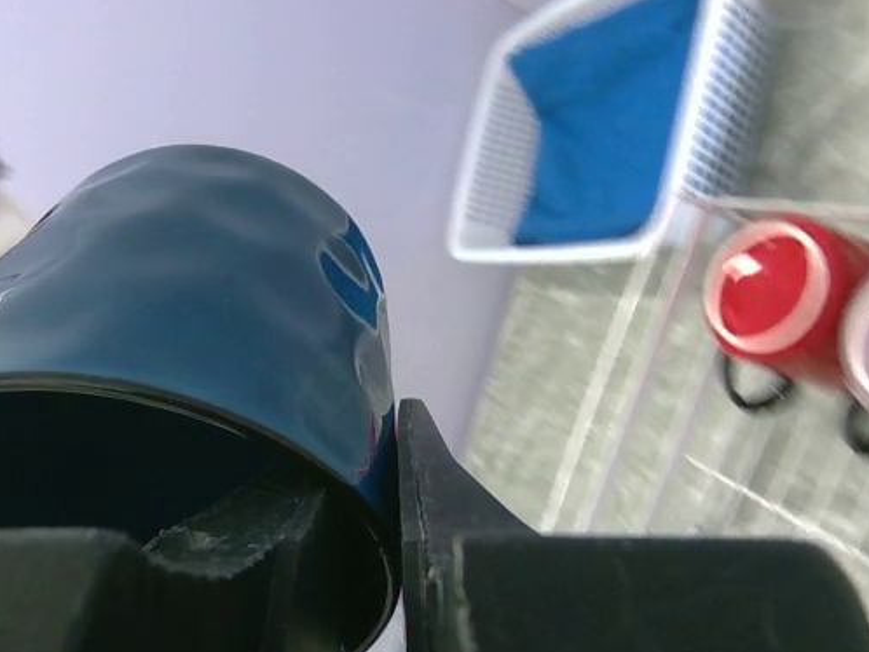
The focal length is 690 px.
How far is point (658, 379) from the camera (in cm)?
59.8
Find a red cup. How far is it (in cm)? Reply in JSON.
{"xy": [784, 278], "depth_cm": 35.8}
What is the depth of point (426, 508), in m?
0.084
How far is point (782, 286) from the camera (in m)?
0.358
